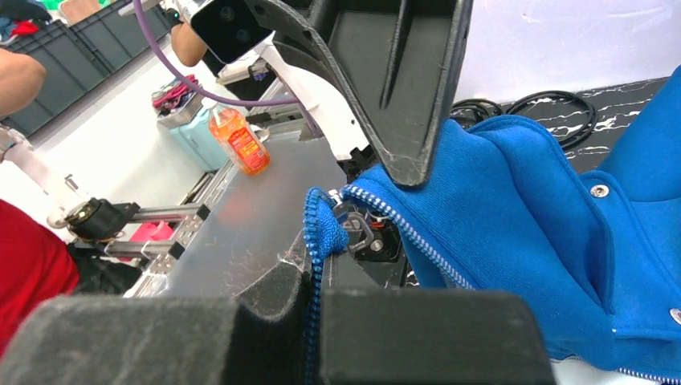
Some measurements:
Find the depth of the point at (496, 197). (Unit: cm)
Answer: roughly 14.7 cm
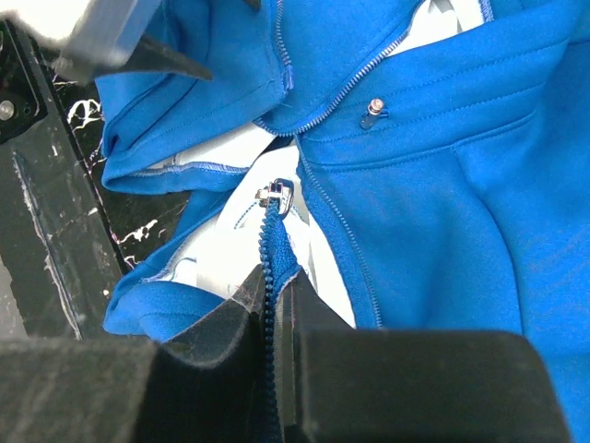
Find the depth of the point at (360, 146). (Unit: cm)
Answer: roughly 27.3 cm
